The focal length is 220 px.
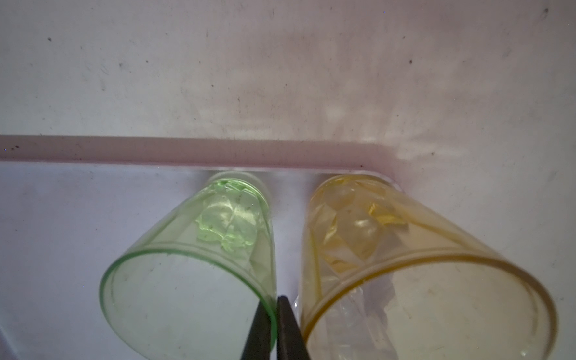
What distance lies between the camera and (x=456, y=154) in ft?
0.50

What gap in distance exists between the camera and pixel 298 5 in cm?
12.2

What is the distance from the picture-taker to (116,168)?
0.14 meters

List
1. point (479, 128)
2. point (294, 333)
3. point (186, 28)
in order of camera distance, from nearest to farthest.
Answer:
point (294, 333) → point (186, 28) → point (479, 128)

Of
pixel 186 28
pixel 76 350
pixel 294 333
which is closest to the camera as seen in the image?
pixel 294 333

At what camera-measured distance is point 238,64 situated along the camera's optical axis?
13.0cm

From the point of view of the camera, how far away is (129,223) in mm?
161

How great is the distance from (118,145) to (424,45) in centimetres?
20.0

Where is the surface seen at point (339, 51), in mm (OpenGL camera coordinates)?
(29, 69, -130)

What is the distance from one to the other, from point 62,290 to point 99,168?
13.4 cm

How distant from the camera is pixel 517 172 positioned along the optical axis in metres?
0.16

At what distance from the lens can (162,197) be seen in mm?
154

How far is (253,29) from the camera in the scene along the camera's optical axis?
4.89 inches

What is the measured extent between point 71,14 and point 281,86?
126 millimetres

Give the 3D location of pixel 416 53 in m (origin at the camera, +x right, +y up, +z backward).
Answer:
(0.072, 0.067, -0.133)

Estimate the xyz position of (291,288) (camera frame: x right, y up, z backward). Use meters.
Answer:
(0.002, -0.089, -0.189)

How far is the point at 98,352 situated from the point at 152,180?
21.4 centimetres

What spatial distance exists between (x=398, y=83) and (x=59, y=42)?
0.20 m

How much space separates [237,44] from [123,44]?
0.07 meters

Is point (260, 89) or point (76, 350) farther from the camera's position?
point (76, 350)

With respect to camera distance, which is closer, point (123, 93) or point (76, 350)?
point (123, 93)

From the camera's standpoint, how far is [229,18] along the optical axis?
122mm
